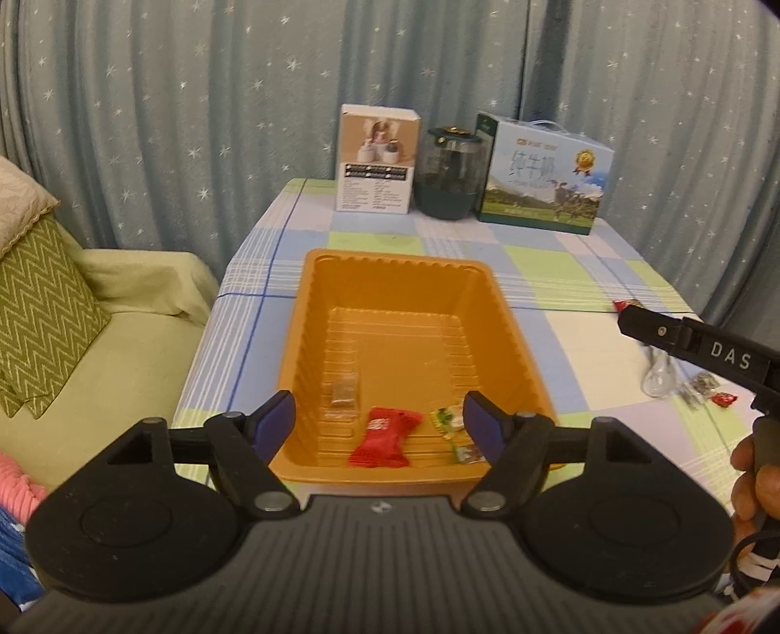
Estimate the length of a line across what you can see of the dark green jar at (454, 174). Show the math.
Real size ≈ 11.6 cm
Edge pixels: (416, 165), (479, 180)
Size in the image = sqrt((479 - 416)^2 + (180 - 165)^2) = 65 px
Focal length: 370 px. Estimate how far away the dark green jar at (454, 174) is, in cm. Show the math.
Depth = focal length * real size / size in the image = 370 * 11.6 / 65 = 66.0 cm
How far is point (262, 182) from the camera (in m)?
0.838
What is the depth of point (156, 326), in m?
0.813
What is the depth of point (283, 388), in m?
0.254
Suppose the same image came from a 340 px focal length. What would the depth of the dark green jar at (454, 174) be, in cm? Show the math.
Depth = focal length * real size / size in the image = 340 * 11.6 / 65 = 60.7 cm
